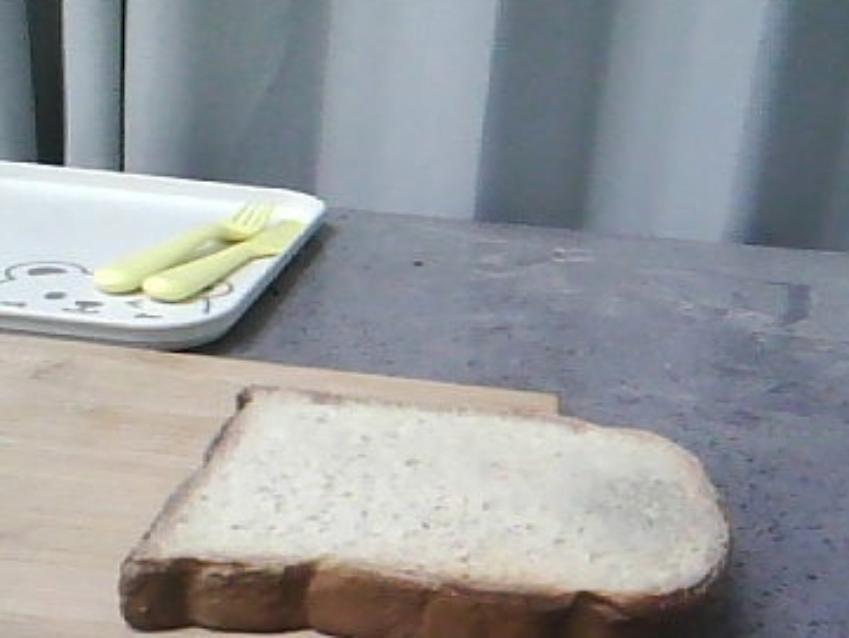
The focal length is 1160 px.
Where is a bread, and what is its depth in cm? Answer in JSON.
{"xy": [448, 533], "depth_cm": 27.6}
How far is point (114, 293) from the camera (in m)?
0.512
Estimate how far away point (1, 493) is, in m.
0.311
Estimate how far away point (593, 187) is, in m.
0.729
